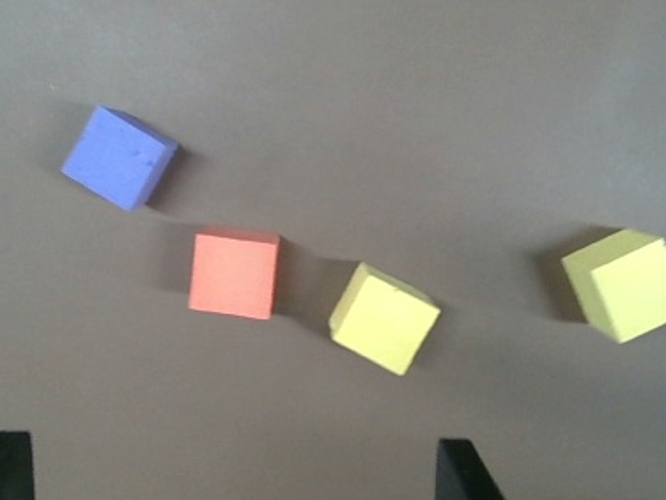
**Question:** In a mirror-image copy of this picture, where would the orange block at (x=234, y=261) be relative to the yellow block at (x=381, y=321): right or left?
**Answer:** Right.

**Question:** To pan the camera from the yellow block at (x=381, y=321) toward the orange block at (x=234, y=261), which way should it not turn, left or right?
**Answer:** Right.

